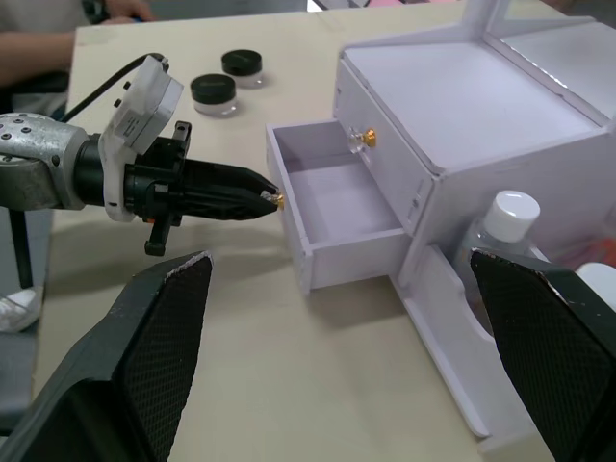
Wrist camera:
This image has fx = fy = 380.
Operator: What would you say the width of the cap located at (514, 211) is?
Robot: The breadth of the cap located at (514, 211) is about 2.2 cm.
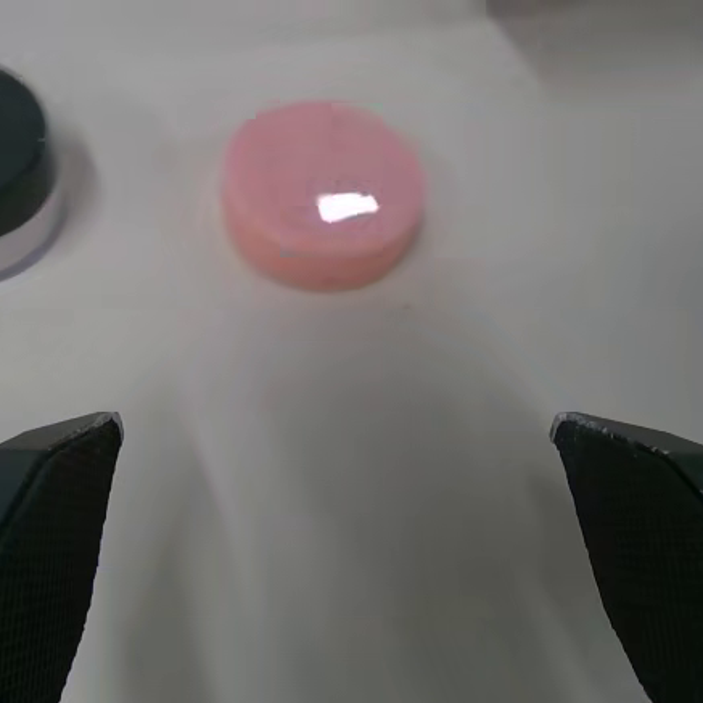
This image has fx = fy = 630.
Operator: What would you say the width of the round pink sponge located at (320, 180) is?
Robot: The breadth of the round pink sponge located at (320, 180) is about 5.7 cm.
